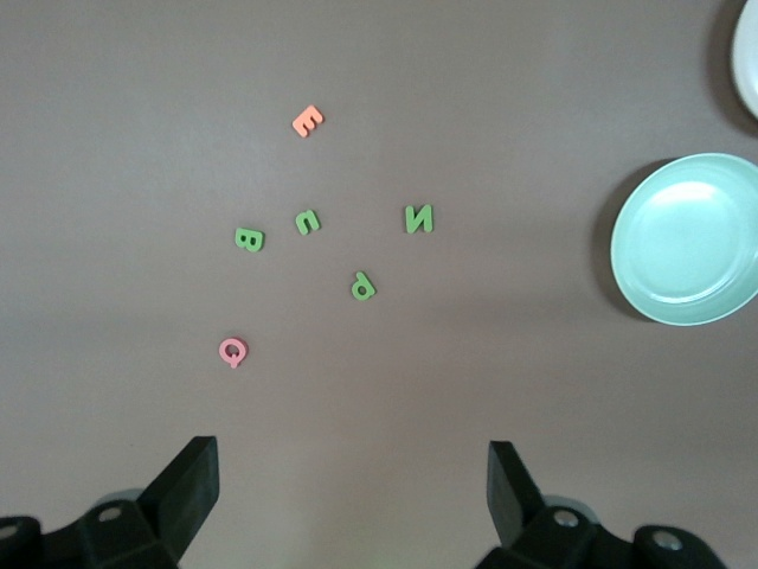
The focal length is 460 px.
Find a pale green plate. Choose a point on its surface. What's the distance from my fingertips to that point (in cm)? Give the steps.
Where the fingertips would meet: at (353, 463), depth ~ 16.4 cm
Pale green plate: at (689, 241), depth ~ 54.3 cm
Forward = object depth - fingertip depth = 54.3 - 16.4 = 37.9 cm
Right of the fingertips ~ 37.7 cm
Down from the fingertips ~ -12.0 cm
Total distance = sqrt(forward**2 + right**2 + down**2) = sqrt(37.9**2 + 37.7**2 + (-12.0)**2) = 54.8 cm
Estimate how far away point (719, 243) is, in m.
0.543
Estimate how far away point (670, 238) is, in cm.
54.3
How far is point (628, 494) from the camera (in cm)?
62.2
